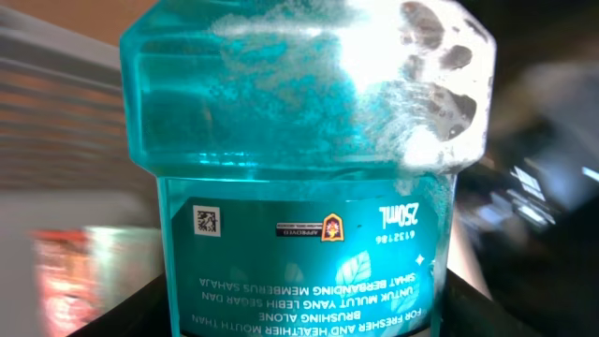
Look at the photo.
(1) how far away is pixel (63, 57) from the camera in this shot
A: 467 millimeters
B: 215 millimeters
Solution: B
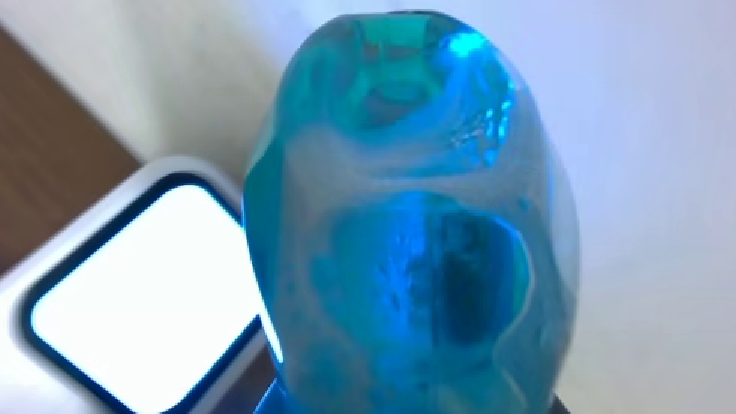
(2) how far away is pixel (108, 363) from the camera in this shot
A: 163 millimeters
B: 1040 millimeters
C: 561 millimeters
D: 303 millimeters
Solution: A
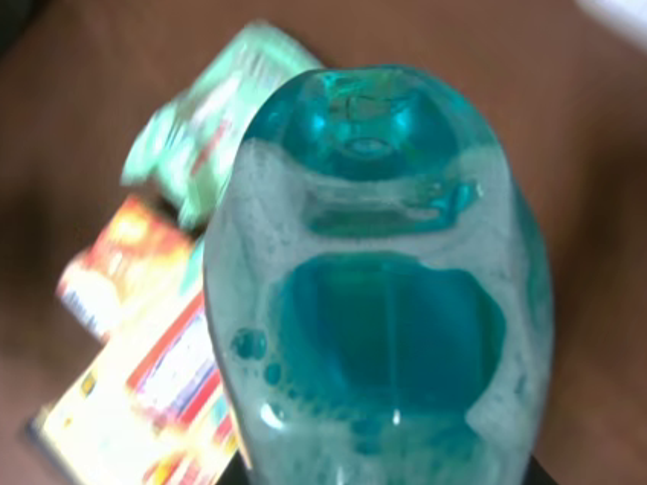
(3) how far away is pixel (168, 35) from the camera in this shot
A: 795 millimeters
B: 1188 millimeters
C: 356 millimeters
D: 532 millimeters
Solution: C
